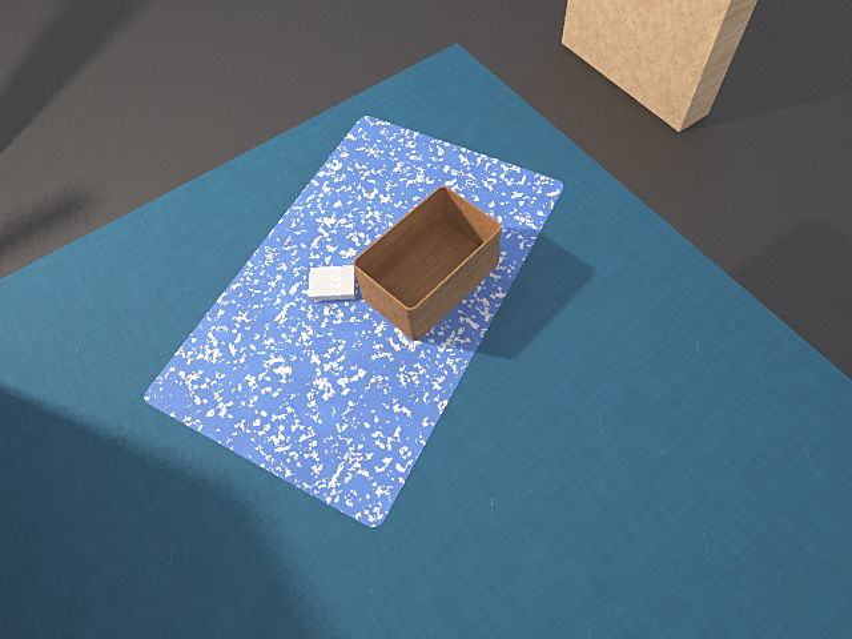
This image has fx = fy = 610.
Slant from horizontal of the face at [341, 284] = 0°
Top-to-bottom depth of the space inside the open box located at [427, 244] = 7.4 centimetres
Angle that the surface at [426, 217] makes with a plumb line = 0°
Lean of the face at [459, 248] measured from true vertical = 90°
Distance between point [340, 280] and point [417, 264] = 10.3 centimetres
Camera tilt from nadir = 29°
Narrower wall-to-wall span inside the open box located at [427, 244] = 9.7 centimetres
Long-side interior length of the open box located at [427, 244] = 15.6 centimetres
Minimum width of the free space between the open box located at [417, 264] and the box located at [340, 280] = 1.0 centimetres
